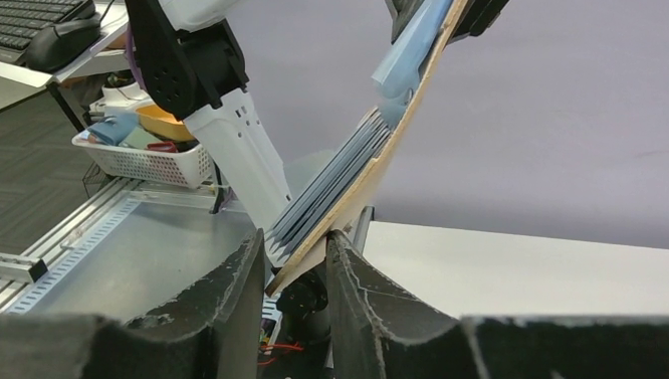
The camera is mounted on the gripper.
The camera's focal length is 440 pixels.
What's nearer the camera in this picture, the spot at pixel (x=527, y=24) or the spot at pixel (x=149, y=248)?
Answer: The spot at pixel (x=527, y=24).
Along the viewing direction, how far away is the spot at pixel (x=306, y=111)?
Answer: 76.1cm.
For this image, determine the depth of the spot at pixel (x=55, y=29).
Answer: 50.4cm.
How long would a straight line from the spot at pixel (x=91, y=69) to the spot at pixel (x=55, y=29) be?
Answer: 19.2cm.
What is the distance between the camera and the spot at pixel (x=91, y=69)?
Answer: 68.7cm.
